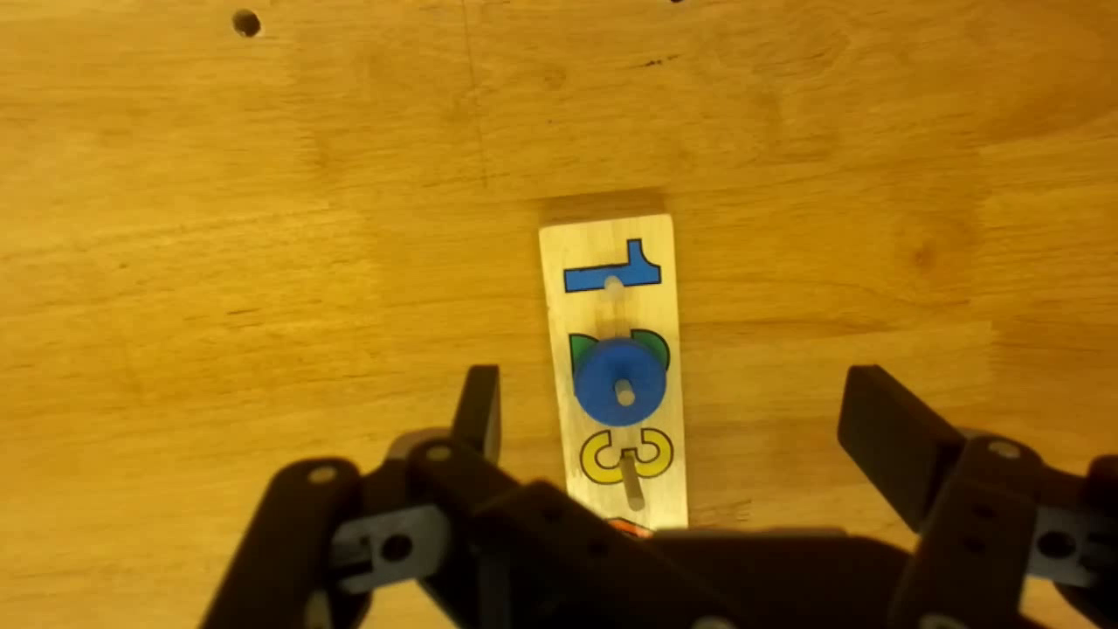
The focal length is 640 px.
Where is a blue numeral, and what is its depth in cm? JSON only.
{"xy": [640, 271], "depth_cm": 25.0}
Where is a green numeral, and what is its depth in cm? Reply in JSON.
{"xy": [658, 347], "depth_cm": 26.0}
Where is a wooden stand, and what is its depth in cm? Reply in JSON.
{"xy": [659, 307], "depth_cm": 25.5}
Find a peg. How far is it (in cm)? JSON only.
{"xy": [624, 391], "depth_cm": 24.5}
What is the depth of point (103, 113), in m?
0.23
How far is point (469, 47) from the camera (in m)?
0.23
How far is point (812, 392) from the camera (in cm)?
27.7
